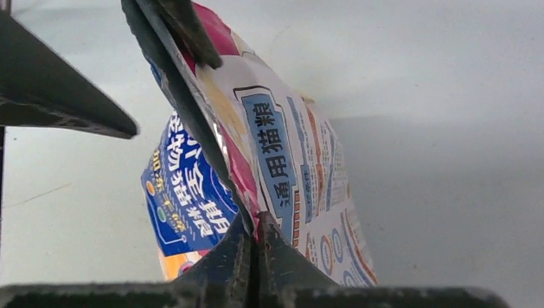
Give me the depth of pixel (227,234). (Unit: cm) 11.4 cm
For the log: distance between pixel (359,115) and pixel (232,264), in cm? 38.5 cm
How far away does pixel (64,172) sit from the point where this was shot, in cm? 39.8 cm
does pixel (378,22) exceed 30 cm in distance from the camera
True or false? true
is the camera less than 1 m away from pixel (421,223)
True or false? true
